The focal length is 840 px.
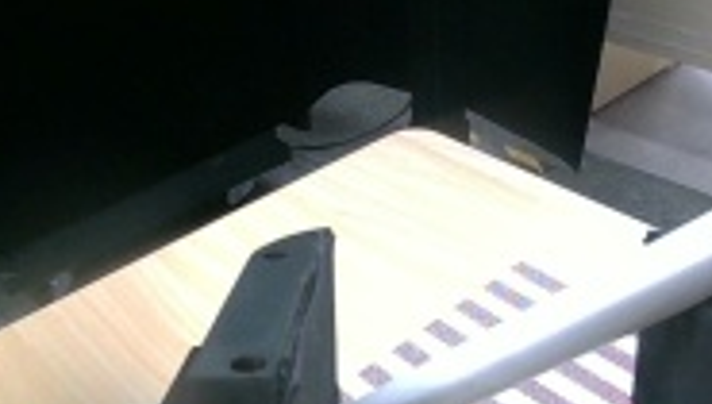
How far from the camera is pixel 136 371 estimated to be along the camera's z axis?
0.426 m

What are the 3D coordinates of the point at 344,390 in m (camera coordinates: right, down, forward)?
(-0.005, 0.090, 0.396)

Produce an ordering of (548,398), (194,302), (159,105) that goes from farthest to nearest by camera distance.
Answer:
1. (159,105)
2. (194,302)
3. (548,398)

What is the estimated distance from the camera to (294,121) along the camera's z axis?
5.732ft

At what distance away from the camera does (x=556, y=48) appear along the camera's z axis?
1.430 metres

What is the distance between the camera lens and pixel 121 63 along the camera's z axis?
4.700ft

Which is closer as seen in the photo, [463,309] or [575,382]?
[575,382]

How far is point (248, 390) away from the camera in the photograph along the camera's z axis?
7.1 centimetres

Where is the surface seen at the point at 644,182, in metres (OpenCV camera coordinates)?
(0.604, -0.040, 1.711)

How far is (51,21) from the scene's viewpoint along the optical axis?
1.325 m

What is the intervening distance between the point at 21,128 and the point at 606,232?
1.121 metres

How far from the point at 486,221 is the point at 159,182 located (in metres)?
1.168

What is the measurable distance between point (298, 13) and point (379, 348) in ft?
4.216

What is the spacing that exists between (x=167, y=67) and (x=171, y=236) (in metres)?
0.337

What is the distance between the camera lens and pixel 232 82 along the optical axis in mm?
1603

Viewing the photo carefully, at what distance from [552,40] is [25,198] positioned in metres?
0.922

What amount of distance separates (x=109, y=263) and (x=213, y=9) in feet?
1.645

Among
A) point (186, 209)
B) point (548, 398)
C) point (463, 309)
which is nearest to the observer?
point (548, 398)

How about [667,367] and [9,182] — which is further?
[9,182]

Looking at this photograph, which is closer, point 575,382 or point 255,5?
point 575,382

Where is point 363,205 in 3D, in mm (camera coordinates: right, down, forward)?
(6, 3, 533)

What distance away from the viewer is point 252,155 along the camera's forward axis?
1715mm

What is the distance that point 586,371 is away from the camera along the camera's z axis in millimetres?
391
